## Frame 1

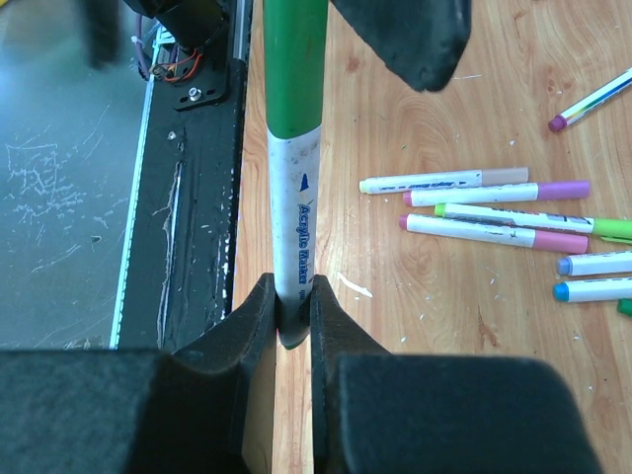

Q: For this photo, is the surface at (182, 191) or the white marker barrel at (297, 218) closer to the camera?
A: The white marker barrel at (297, 218)
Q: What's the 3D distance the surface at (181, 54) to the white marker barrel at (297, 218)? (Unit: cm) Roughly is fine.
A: 43 cm
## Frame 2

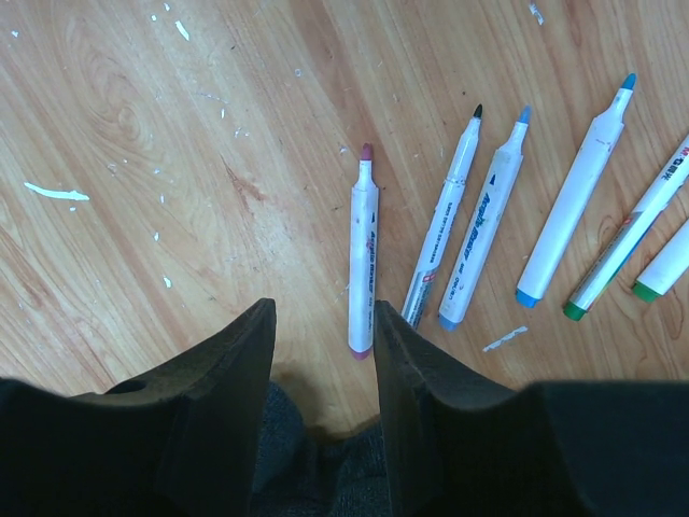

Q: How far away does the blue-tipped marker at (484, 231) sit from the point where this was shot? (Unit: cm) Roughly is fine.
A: 20 cm
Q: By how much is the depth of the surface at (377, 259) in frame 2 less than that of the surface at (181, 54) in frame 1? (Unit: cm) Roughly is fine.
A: 23 cm
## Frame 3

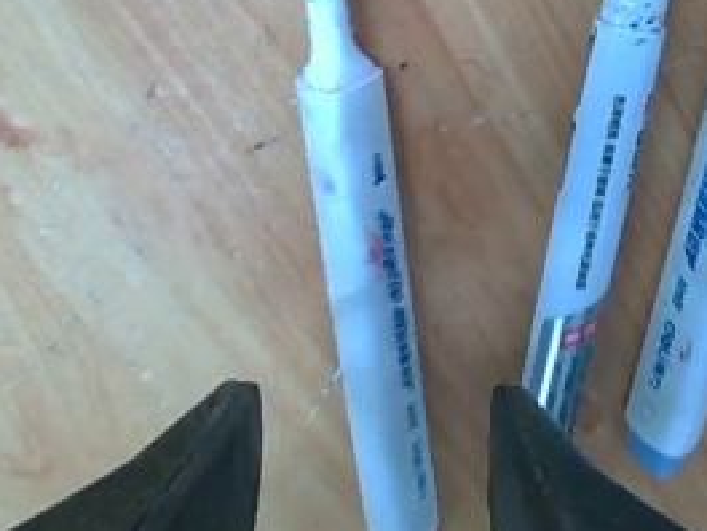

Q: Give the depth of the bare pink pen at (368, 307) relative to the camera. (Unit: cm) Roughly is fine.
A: 16 cm
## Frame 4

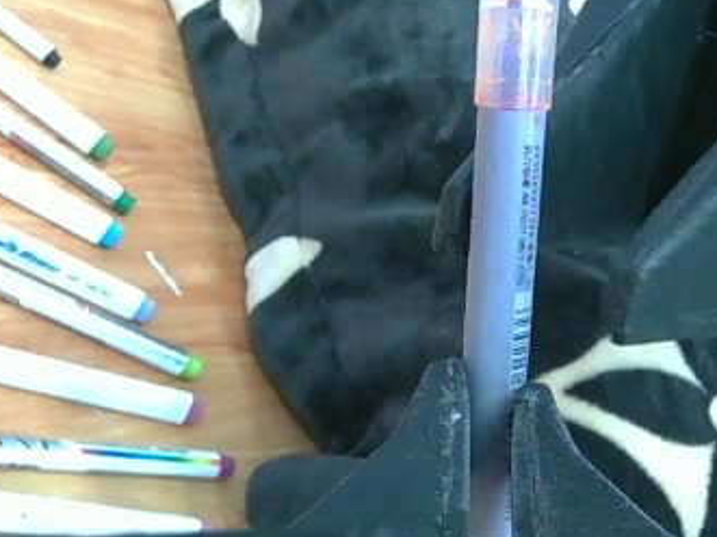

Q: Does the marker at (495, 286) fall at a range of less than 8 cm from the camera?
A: Nope
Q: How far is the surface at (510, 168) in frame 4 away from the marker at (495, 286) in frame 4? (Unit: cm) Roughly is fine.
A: 2 cm
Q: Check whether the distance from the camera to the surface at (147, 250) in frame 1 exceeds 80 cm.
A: Nope
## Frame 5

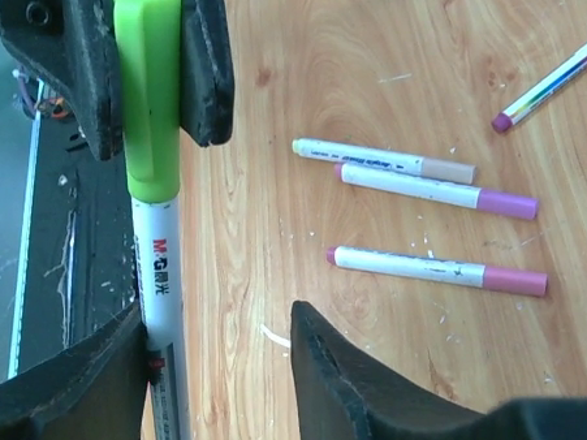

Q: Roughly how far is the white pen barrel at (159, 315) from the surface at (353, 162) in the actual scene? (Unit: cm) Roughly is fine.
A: 25 cm
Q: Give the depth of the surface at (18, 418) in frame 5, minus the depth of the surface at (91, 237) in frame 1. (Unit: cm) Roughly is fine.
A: -36 cm
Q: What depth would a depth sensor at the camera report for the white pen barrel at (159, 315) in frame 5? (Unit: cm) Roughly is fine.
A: 12 cm
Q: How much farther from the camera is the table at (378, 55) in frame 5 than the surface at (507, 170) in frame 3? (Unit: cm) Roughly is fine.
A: 22 cm
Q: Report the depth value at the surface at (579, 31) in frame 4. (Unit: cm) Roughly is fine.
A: 16 cm
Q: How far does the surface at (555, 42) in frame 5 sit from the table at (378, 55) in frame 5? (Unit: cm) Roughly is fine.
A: 11 cm
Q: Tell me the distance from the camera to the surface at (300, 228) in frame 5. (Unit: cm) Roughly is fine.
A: 35 cm
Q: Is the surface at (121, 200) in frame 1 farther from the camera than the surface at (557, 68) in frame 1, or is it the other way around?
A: The surface at (121, 200) in frame 1
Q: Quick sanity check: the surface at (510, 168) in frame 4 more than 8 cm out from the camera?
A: Yep
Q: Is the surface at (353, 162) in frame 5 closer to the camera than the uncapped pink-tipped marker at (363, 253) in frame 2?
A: Nope
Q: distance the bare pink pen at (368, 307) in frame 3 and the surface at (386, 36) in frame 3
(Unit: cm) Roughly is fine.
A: 4 cm
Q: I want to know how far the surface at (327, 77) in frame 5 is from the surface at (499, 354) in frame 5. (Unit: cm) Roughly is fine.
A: 23 cm
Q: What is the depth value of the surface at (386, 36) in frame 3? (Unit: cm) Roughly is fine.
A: 15 cm
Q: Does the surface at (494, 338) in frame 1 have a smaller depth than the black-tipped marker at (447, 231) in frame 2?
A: Nope
